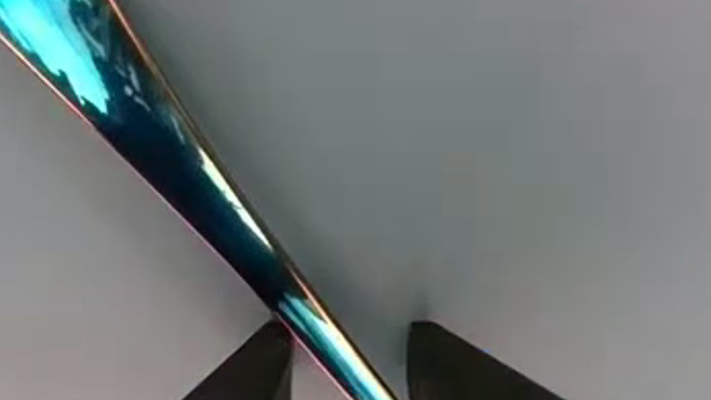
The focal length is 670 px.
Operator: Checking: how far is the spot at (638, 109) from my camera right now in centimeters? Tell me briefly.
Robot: Measured from the camera, the spot at (638, 109) is 9.8 centimeters away.
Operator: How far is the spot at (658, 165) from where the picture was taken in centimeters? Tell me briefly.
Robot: Looking through the camera, the spot at (658, 165) is about 10.2 centimeters away.
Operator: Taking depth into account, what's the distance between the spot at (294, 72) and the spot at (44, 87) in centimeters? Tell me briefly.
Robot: The distance of the spot at (294, 72) from the spot at (44, 87) is about 3.4 centimeters.
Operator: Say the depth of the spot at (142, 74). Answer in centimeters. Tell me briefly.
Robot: The depth of the spot at (142, 74) is 8.7 centimeters.
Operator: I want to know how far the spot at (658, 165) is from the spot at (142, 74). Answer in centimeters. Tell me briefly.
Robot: The 3D distance between the spot at (658, 165) and the spot at (142, 74) comes to 7.5 centimeters.
